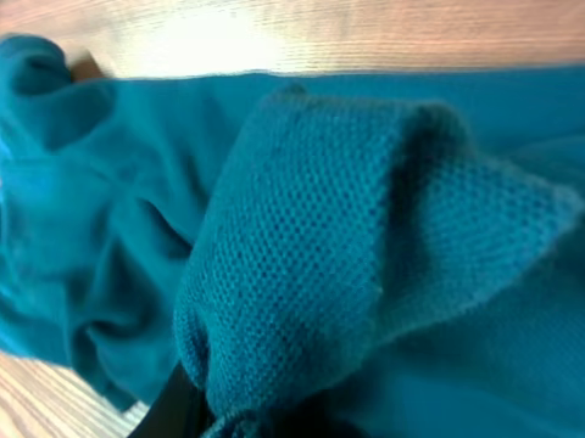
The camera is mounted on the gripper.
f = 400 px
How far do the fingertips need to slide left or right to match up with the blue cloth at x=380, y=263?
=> right 2.4 cm
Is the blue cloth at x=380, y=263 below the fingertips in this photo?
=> no
